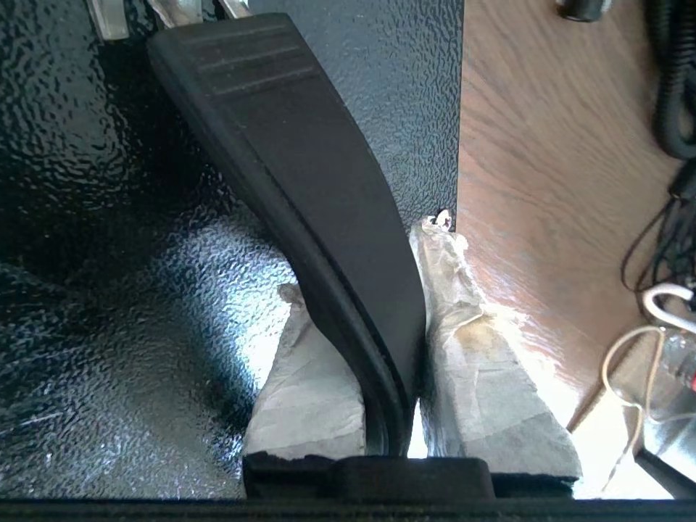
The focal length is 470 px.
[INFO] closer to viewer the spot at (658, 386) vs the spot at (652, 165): the spot at (652, 165)
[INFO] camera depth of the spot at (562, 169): 20.8 inches
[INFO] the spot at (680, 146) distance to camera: 22.1 inches
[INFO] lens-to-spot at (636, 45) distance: 19.6 inches
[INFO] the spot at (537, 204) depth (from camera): 20.8 inches
